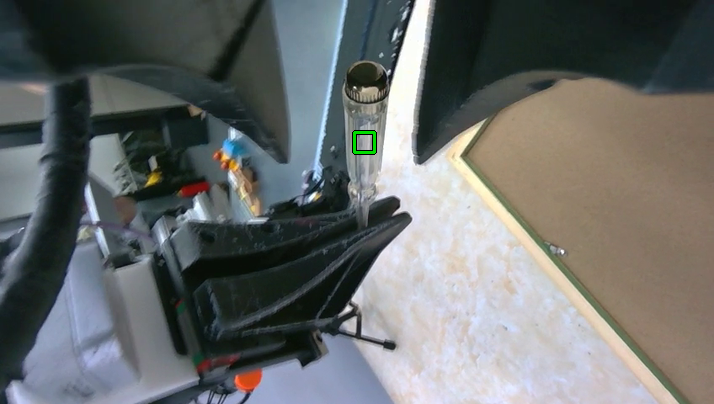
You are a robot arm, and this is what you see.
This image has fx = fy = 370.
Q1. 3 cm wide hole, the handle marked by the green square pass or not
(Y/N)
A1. Y

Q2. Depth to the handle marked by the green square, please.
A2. 14.2 cm

